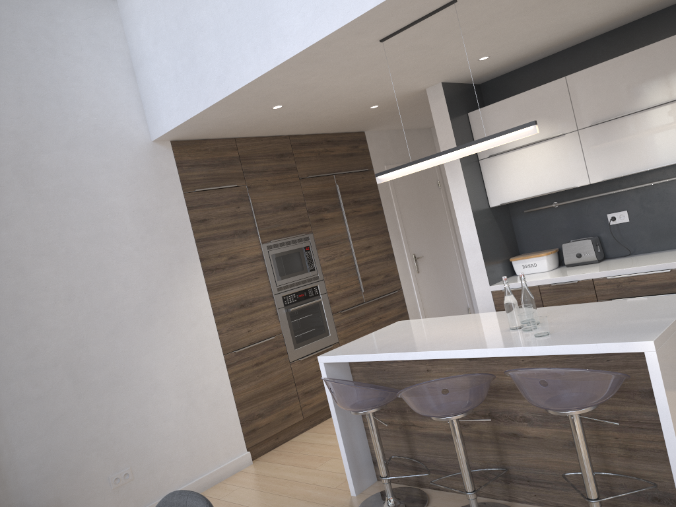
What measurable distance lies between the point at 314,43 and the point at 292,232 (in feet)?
7.39

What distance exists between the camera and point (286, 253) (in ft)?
27.9

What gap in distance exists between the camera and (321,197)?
5380mm

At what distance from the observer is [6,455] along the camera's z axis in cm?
330

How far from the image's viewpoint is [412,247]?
245 inches

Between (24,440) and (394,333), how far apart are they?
2.24 meters

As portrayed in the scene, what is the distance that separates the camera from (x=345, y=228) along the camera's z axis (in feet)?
18.2

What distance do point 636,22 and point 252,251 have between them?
328cm

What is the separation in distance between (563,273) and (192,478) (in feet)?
10.0

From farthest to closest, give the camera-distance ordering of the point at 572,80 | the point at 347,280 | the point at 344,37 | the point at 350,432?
the point at 347,280 > the point at 572,80 > the point at 350,432 > the point at 344,37

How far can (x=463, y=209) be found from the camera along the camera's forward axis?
4.66 m

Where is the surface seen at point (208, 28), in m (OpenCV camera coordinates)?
(-0.79, -1.38, 3.57)

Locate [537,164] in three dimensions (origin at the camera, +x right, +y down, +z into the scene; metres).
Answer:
(1.52, -0.68, 4.48)

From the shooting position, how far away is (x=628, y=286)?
391 centimetres

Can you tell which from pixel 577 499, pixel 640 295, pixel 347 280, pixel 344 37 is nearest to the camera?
pixel 577 499

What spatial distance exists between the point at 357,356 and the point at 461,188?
6.52 feet

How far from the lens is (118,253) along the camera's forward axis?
394cm

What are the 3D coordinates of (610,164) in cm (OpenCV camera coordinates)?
(192, -63, 411)

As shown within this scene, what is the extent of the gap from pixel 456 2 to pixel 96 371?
3.03 meters

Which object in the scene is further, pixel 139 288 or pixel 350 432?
pixel 139 288

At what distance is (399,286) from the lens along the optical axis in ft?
19.6

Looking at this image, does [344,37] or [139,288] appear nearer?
[344,37]

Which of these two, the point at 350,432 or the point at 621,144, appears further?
the point at 621,144
